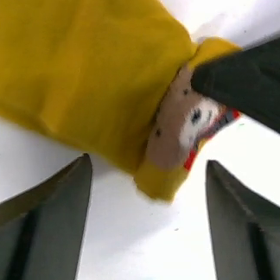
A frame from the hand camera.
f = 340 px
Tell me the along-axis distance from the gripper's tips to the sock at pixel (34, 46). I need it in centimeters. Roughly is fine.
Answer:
About 3 cm
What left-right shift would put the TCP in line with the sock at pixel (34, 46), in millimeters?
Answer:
49 mm to the left
